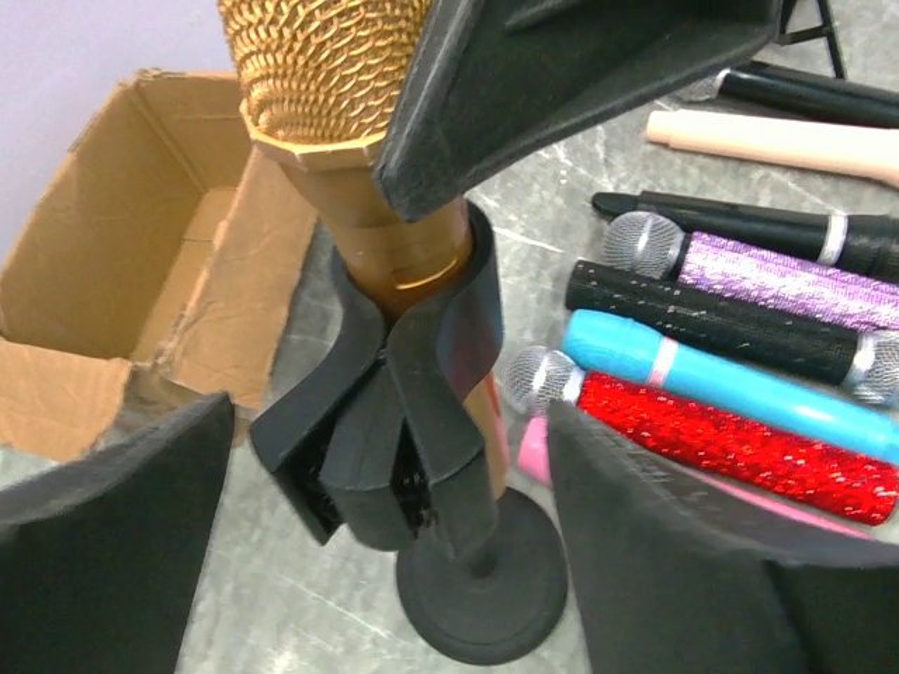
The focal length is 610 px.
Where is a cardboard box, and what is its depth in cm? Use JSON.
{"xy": [128, 322], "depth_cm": 50.4}
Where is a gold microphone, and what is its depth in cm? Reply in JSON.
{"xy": [322, 49], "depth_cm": 10.9}
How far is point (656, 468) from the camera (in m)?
0.099
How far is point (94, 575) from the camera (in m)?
0.086
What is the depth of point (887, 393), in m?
0.366
